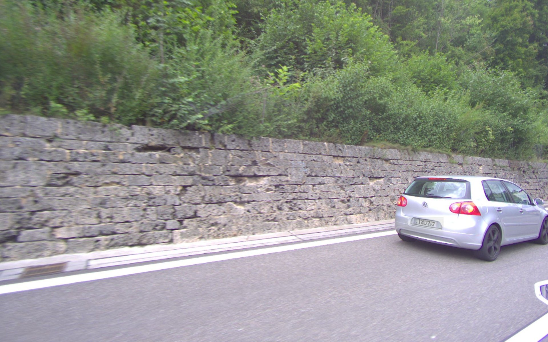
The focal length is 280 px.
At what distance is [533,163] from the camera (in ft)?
55.1

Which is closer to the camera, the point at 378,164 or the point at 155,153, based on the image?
the point at 155,153

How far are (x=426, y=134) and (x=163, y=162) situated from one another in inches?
383

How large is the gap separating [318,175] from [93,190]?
515cm

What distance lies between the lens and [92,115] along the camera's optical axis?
5.58m

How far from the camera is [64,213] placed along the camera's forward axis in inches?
182

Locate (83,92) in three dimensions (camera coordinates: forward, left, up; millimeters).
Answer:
(5271, 3613, 1455)

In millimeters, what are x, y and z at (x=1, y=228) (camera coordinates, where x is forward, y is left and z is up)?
(4223, 4125, -801)

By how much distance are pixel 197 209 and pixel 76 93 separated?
3.16 meters

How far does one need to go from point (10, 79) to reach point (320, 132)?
7.00m

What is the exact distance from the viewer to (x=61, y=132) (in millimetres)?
4961

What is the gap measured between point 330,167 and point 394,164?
9.58 feet

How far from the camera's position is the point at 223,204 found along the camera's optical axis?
605cm

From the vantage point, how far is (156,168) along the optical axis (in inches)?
220

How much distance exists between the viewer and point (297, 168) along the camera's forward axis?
24.1ft

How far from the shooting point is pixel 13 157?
4524mm

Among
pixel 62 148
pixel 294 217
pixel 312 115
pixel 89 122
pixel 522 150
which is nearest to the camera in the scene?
pixel 62 148

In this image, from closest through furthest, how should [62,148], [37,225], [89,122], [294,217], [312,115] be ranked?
1. [37,225]
2. [62,148]
3. [89,122]
4. [294,217]
5. [312,115]

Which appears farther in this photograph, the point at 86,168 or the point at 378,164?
the point at 378,164

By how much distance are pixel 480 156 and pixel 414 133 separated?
19.3 feet

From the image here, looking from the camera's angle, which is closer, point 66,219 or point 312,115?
point 66,219

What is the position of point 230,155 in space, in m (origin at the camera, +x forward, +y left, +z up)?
(6.47, 1.06, 0.39)

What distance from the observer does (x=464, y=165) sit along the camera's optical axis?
12116mm
